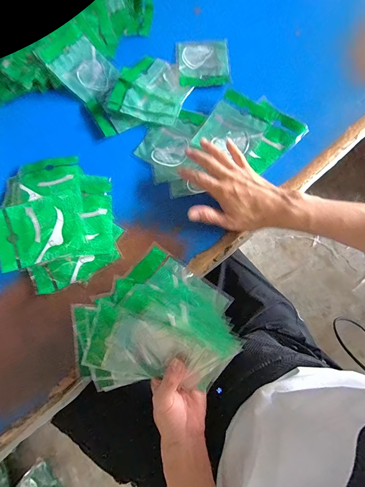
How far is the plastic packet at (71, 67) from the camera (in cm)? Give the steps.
Edges: (47, 35), (103, 99)
True size: about 16.9 cm
Apparent size = sqrt((103 - 47)^2 + (99 - 35)^2) = 85 px
Focal length: about 250 px
Distance = focal length * true size / apparent size = 250 * 16.9 / 85 = 49.7 cm
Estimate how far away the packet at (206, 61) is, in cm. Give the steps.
Edges: (176, 63), (229, 64)
True size: about 10.8 cm
Apparent size = sqrt((229 - 176)^2 + (64 - 63)^2) = 53 px
Distance = focal length * true size / apparent size = 250 * 10.8 / 53 = 50.9 cm
